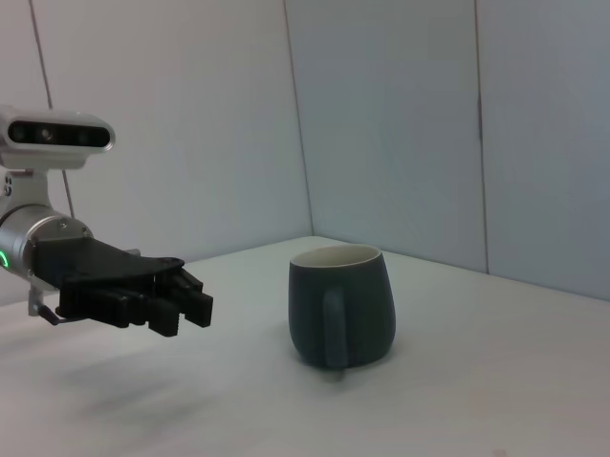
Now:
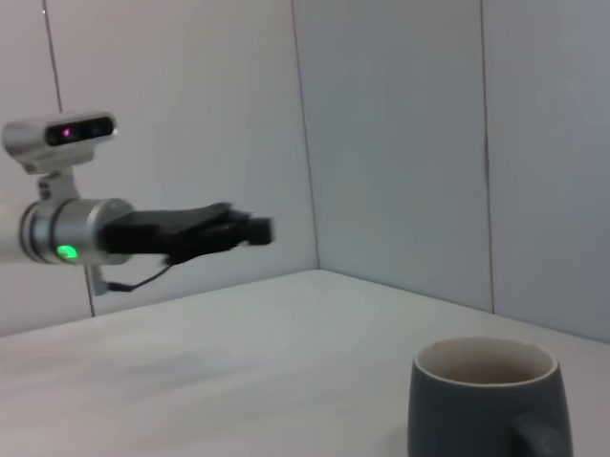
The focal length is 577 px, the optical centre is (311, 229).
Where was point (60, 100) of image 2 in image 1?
[44, 67]
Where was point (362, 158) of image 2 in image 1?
[355, 121]
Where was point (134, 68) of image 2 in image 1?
[118, 32]
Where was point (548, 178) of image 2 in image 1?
[542, 135]
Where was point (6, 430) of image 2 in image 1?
[1, 398]
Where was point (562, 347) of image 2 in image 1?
[556, 305]
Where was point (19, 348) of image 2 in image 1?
[13, 319]
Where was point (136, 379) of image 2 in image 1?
[131, 345]
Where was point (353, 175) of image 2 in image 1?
[345, 139]
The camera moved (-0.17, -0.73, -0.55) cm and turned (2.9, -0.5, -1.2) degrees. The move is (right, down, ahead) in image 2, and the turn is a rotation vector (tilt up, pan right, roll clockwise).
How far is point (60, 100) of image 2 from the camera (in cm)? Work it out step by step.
Match in image 1: (44, 67)
Lens distortion: small
Without the rotation = (44, 67) rotated by (-2.9, 0.5, 1.2) degrees = (57, 93)
Disparity in y = 93 - 100 = -7 px, too small to triangulate
Depth ≈ 80.1 cm
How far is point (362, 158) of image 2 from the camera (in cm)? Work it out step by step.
Match in image 1: (355, 121)
Lens distortion: small
Without the rotation = (355, 121) rotated by (-2.9, 0.5, 1.2) degrees = (362, 152)
Disparity in y = 152 - 158 = -6 px, too small to triangulate
Depth ≈ 85.9 cm
